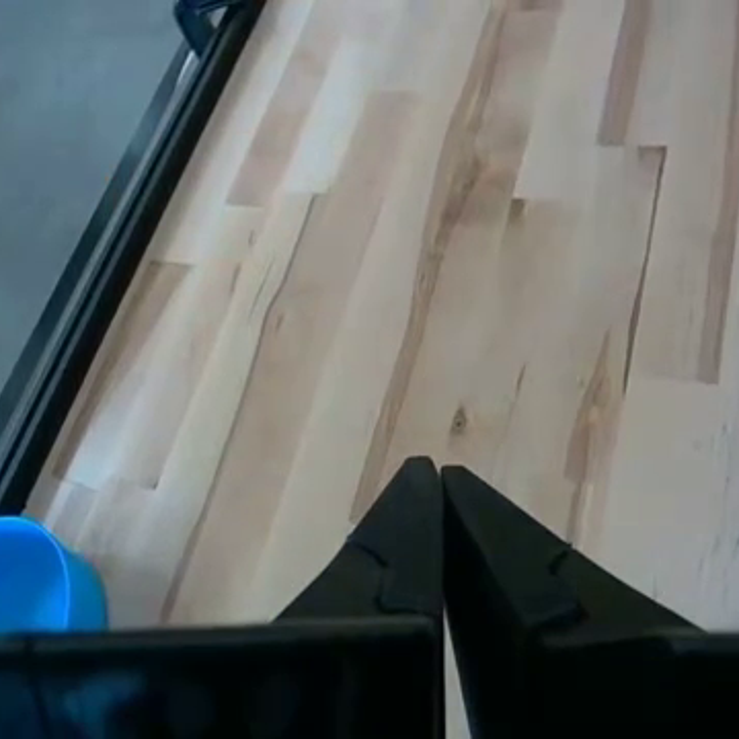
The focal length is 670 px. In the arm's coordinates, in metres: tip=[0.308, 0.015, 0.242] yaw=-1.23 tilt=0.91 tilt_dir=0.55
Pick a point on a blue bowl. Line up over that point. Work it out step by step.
Blue bowl: pixel (3, 584)
Spot straight below the gripper: (542, 669)
Gap right in the image ≈ -0.319 m
Gap up in the image ≈ 0.059 m
Image right, in the arm's axes = (cos(yaw), sin(yaw)) = (cos(-1.23), sin(-1.23)) = (0.334, -0.942)
Image up, in the arm's axes = (-sin(yaw), cos(yaw)) = (0.942, 0.334)
Move = gap right × image right + gap up × image up = -0.319 × (0.334, -0.942) + 0.059 × (0.942, 0.334) = (-0.051, 0.320) m
Goal = tip + move = (0.308, 0.015) + (-0.051, 0.320) = (0.257, 0.335) m
Distance to move = √((-0.051)² + 0.320²) = 0.324 m
Lined up before the move (within 0.02 m)? 0.324 ≥ 0.02, so no
